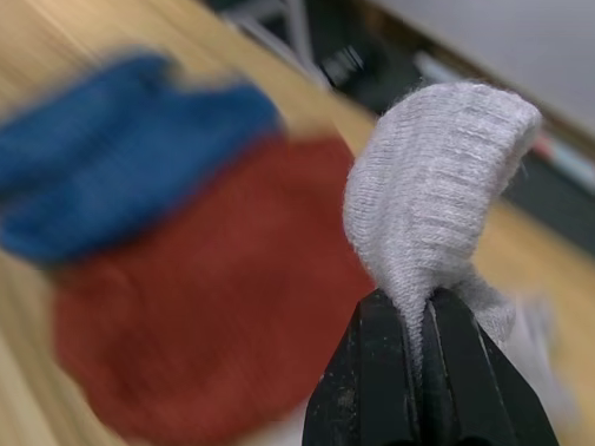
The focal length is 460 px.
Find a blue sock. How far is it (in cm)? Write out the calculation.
Pixel: (183, 136)
Endpoints: (24, 257), (247, 84)
Apparent span = √((247 − 24)² + (257 − 84)²) = 282 px
Real span ≈ 16.2 cm
Depth = focal length × real span ÷ apparent span = 460 × 16.2 ÷ 282 = 26.4 cm
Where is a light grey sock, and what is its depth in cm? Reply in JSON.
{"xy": [444, 151], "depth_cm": 8.8}
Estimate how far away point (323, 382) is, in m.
0.07
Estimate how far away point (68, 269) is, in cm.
23.1
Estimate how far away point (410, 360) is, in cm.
7.5
